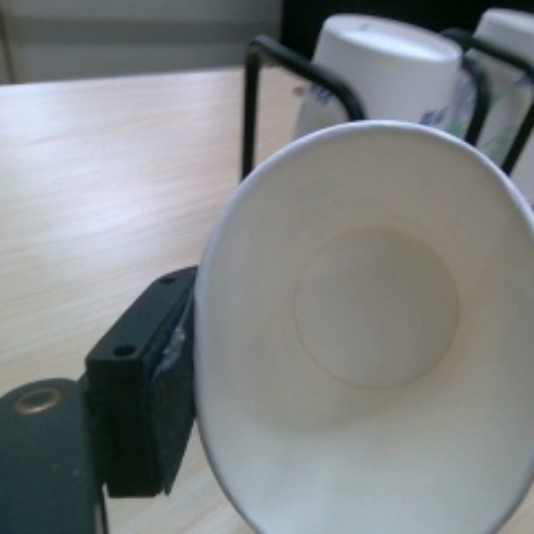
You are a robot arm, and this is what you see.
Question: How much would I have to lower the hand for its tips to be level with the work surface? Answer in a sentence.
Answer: The tool tip's height over the work surface is 0.099 m.

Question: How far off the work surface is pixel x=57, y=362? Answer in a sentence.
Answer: Relative to the work surface, the height of pixel x=57, y=362 is 0.000 m.

